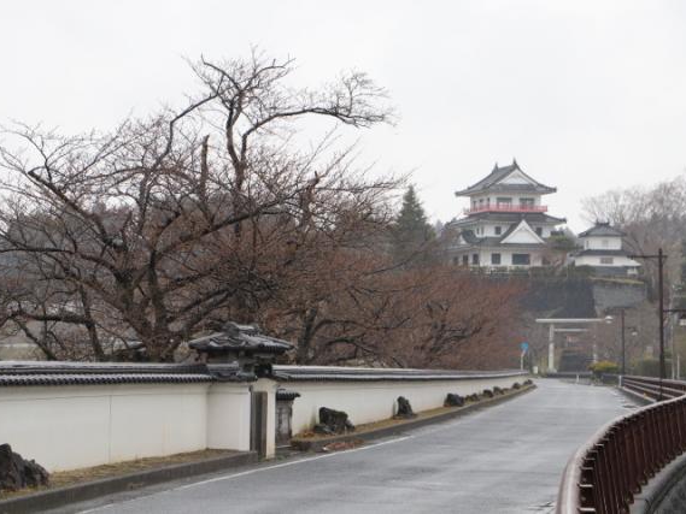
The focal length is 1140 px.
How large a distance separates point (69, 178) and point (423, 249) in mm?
21821

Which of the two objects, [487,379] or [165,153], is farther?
[487,379]

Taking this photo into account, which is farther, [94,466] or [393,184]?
[393,184]

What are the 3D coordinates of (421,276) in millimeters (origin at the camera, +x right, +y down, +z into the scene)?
(2846, 701, 41302)

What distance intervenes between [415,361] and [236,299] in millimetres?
25432

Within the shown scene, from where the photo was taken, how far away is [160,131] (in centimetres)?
2527

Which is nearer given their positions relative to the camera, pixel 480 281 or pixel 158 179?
pixel 158 179

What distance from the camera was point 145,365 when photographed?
1667 cm

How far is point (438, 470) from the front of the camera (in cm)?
1690

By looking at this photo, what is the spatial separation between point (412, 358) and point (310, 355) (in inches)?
595

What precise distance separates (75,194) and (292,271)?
4.71 meters

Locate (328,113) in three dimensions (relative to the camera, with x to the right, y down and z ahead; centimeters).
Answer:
(-33, -331, 2625)

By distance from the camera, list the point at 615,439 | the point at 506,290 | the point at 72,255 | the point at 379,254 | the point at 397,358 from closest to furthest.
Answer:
1. the point at 615,439
2. the point at 72,255
3. the point at 379,254
4. the point at 397,358
5. the point at 506,290

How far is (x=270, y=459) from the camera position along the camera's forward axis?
59.9ft

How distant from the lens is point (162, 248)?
2388 centimetres

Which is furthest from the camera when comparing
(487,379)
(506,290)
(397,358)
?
(506,290)

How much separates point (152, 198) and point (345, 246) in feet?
14.9

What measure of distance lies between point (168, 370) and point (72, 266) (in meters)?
7.20

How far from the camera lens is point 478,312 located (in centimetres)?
5492

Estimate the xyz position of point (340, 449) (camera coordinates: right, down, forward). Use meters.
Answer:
(-0.04, 3.47, 20.44)

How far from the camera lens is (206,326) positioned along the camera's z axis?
24.5m

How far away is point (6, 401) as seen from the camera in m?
12.5

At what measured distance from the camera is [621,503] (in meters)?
11.4
